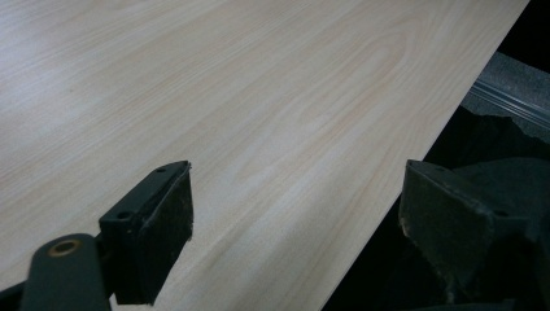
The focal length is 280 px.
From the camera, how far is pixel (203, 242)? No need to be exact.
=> 5 inches
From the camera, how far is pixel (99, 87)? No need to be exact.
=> 7 inches
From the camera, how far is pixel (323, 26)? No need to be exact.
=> 9 inches
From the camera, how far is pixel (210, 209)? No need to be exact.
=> 5 inches
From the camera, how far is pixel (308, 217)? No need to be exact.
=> 5 inches
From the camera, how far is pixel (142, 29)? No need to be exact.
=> 8 inches
